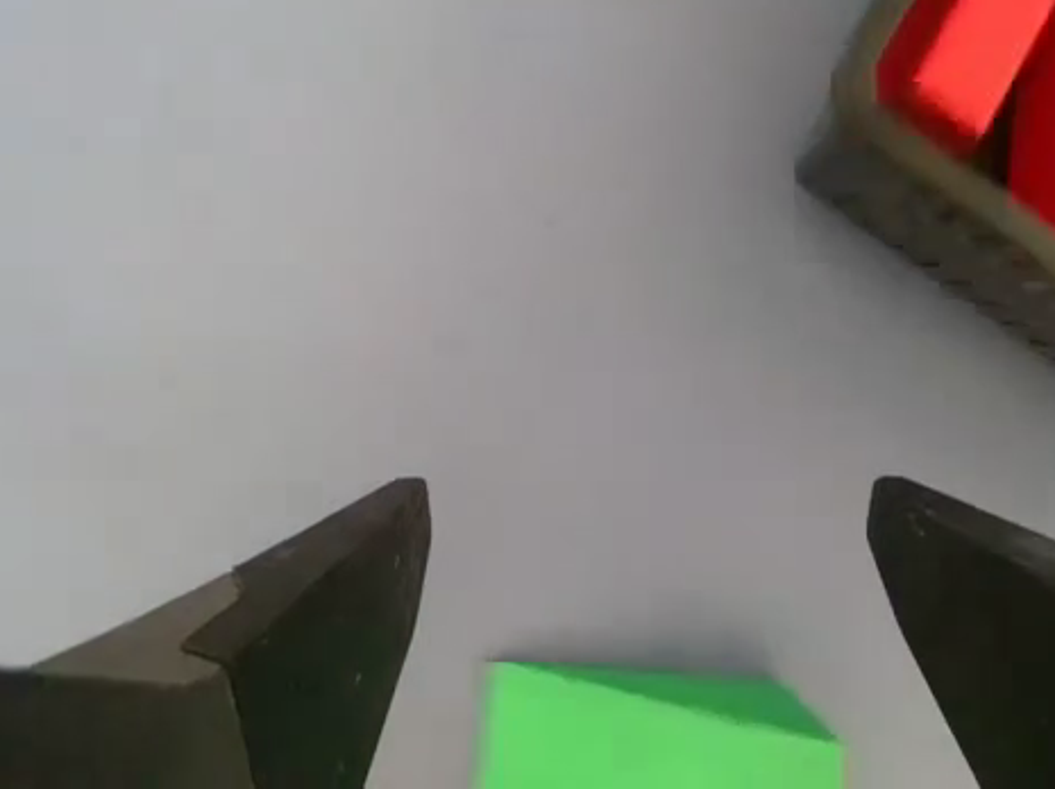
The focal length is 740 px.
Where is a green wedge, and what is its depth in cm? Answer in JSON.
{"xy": [656, 726], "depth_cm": 13.2}
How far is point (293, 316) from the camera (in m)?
0.138
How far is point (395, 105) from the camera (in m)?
0.140
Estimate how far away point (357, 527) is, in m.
0.086
